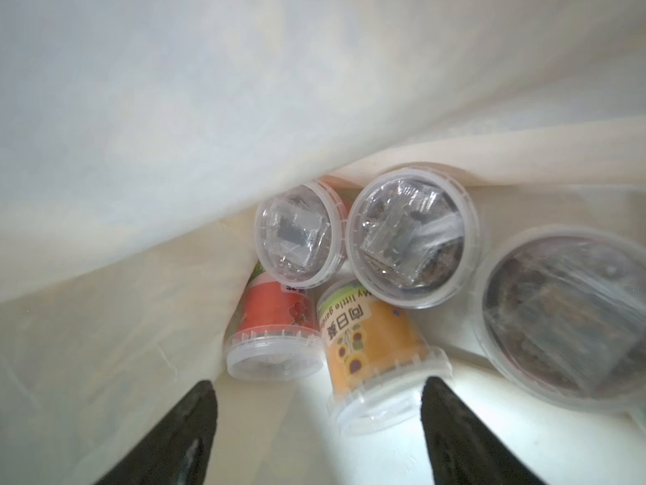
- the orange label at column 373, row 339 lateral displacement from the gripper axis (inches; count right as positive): 1.1
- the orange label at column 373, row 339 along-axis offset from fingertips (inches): 1.8
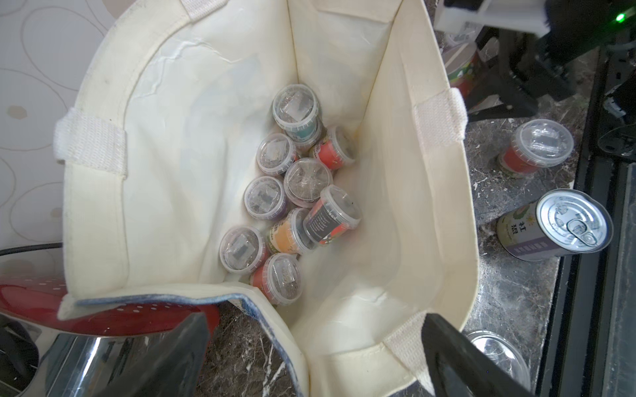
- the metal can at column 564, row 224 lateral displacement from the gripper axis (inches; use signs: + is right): 11.8
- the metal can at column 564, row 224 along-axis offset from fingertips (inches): 6.4
